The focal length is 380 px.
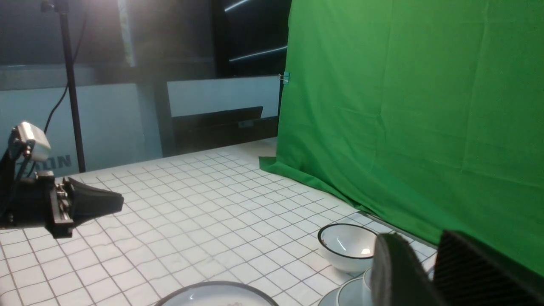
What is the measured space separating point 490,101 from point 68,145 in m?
1.02

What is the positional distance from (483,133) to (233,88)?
0.85m

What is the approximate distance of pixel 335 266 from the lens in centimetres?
64.9

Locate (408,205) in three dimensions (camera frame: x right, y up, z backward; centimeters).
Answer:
(26.2, -9.3, -78.9)

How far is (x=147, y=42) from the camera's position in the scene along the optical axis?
1106 mm

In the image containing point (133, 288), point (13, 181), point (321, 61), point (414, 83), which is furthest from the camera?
point (321, 61)

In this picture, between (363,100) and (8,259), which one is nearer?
(8,259)

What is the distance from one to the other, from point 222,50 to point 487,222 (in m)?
0.92

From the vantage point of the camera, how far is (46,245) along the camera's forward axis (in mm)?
701

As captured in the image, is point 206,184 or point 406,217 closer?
point 406,217

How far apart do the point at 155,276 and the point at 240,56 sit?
33.43 inches

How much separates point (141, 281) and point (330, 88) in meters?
0.58

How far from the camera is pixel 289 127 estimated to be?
3.389 feet

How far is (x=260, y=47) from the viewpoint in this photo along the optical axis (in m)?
1.27

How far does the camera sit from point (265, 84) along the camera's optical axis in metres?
1.38

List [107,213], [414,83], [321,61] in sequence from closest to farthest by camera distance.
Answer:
[107,213] → [414,83] → [321,61]

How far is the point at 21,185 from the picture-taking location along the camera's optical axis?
1.460ft

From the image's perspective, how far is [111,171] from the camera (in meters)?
1.06

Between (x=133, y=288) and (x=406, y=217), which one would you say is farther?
(x=406, y=217)

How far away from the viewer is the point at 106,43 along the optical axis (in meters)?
1.04

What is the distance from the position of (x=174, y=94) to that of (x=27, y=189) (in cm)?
78.7

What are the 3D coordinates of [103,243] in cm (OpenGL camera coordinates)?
(-32.5, -15.4, -71.4)

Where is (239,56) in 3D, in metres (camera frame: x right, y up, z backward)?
(-0.135, 0.346, -1.286)
